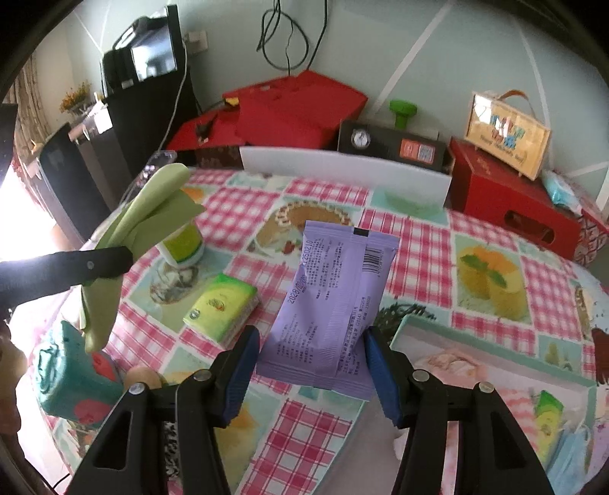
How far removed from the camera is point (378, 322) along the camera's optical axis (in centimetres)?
20.1

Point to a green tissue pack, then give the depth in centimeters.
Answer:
(221, 308), 19.3 centimeters

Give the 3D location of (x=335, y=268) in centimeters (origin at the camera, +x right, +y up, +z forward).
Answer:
(1.5, 0.0, 12.7)

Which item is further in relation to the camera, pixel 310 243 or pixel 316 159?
pixel 316 159

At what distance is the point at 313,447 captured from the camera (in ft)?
0.445

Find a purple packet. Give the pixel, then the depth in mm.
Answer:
[331,305], 116 mm

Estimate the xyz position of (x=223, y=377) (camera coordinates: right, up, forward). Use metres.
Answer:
(-0.031, -0.039, 0.074)

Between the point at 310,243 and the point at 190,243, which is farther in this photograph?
the point at 190,243

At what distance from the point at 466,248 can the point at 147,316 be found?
394 mm

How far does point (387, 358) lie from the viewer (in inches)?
3.31

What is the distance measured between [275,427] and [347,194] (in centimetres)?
29.9

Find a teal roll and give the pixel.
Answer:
(69, 377)

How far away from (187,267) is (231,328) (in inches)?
4.96

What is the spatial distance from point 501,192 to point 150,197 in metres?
0.496

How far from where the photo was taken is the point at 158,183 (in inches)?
5.64

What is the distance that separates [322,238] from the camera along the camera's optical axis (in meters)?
0.138

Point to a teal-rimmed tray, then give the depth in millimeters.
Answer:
(495,362), 144 millimeters

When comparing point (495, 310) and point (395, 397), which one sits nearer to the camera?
point (395, 397)

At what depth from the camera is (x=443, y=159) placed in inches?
12.17

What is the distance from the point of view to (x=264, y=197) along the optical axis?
33.4 centimetres

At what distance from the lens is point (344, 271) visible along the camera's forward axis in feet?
0.413
